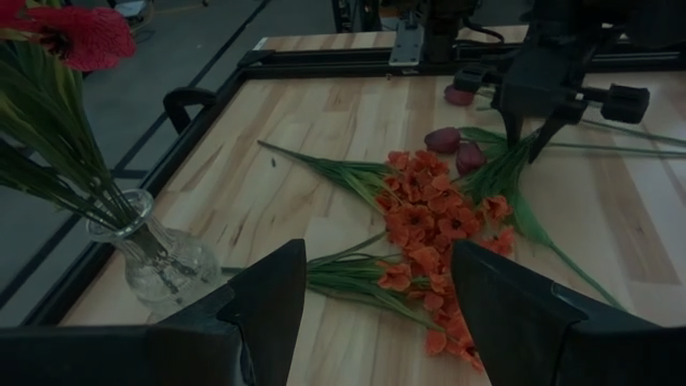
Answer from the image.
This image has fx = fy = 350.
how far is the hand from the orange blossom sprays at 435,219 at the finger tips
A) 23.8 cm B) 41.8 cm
A
